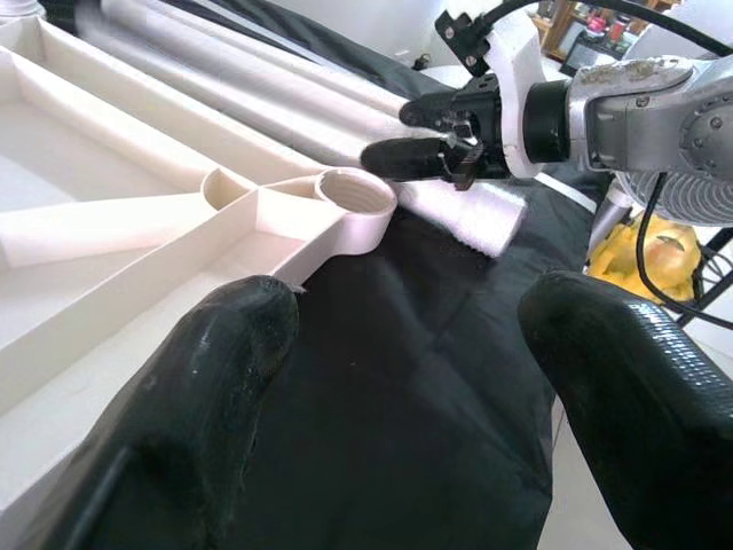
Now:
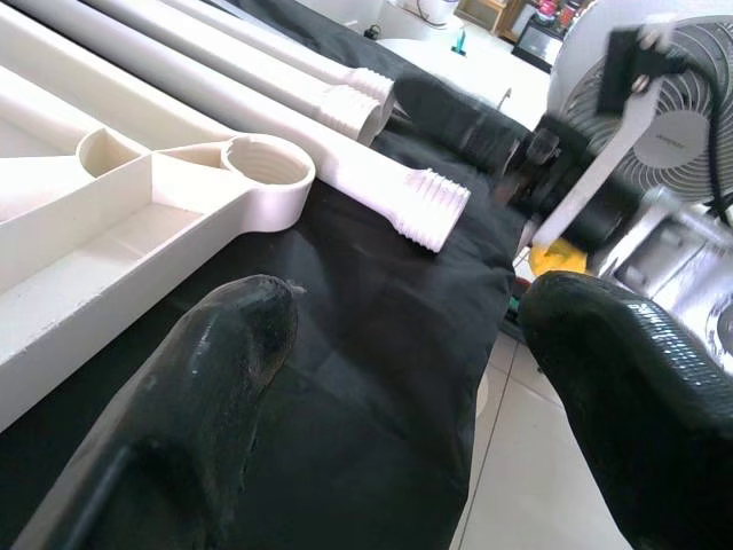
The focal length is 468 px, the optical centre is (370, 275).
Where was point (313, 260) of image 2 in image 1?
[395, 279]
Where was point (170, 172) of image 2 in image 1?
[274, 204]
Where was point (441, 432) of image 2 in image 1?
[522, 437]
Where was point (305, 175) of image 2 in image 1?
[387, 202]
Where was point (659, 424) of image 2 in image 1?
on the gripper
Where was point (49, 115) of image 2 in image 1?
[175, 159]
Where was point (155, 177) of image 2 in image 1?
[262, 208]
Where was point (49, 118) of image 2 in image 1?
[175, 162]
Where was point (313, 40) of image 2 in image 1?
[378, 76]
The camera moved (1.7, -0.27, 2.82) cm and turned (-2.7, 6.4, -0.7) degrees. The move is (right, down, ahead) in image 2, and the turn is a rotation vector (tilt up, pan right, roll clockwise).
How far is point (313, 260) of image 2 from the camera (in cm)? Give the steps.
In image 1: (395, 279)
Lens distortion: small
With the camera's turn undone = (395, 279) rotated by (2.7, -6.4, 0.7) degrees = (343, 257)
Parallax in x = 343 - 313 = 30 px
Pixels from centre = 343 - 370 = -27 px
Depth = (focal length × move right - pixels from centre × move ahead) / parallax = (468 × 1.7 - (-27) × 2.82) / 30 = (795.6 - (-76.14)) / 30 = 871.74 / 30 = 29.1 cm
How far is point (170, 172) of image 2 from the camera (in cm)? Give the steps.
In image 1: (274, 204)
Lens distortion: small
With the camera's turn undone = (274, 204) rotated by (2.7, -6.4, 0.7) degrees = (218, 177)
Parallax in x = 218 - 170 = 48 px
Pixels from centre = 218 - 370 = -152 px
Depth = (focal length × move right - pixels from centre × move ahead) / parallax = (468 × 1.7 - (-152) × 2.82) / 48 = (795.6 - (-428.64)) / 48 = 1224.24 / 48 = 25.5 cm
